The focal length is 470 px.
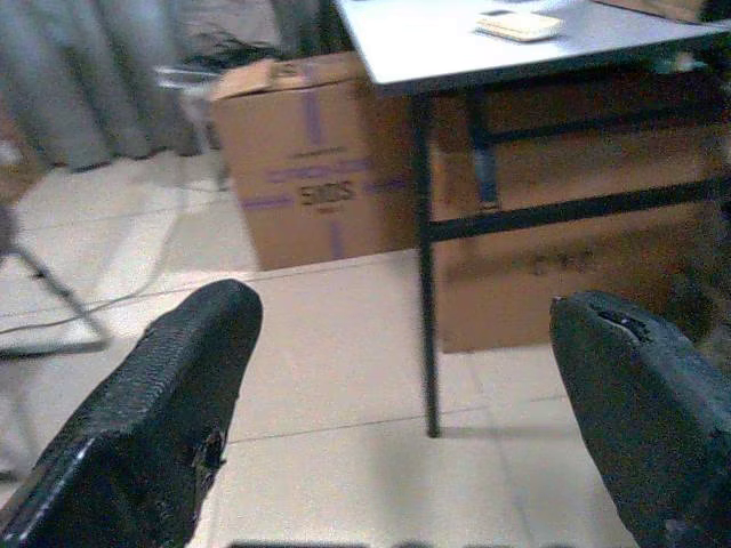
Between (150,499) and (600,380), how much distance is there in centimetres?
7.4

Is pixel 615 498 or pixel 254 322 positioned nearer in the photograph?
pixel 615 498

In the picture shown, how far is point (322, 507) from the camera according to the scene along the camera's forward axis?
0.869 metres

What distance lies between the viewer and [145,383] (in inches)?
2.53

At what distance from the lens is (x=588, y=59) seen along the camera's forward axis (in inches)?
21.50

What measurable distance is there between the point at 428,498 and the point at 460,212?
1.730 ft

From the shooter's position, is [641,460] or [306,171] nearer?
[641,460]

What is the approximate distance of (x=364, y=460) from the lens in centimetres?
92.8

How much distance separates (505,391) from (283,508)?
1.663 ft

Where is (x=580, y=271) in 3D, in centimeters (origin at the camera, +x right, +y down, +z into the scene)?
(42.3, -0.8, 92.5)

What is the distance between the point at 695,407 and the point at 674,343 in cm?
1.3

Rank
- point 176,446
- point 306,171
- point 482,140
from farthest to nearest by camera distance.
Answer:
point 306,171
point 482,140
point 176,446

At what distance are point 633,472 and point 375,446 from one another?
0.928 m

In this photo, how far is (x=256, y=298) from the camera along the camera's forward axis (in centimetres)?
10.3

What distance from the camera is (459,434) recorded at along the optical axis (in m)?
0.946

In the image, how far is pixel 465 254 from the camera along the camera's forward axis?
0.888 m

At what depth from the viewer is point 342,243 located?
1369 millimetres

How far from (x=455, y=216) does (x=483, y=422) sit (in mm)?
428

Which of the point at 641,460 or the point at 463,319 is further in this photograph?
the point at 463,319

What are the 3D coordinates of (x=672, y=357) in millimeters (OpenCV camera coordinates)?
(46, 12, 70)

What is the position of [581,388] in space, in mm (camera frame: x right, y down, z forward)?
(41, 22, 90)

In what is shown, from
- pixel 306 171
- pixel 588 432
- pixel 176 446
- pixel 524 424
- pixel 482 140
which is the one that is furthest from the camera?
pixel 306 171

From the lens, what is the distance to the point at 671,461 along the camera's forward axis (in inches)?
2.58
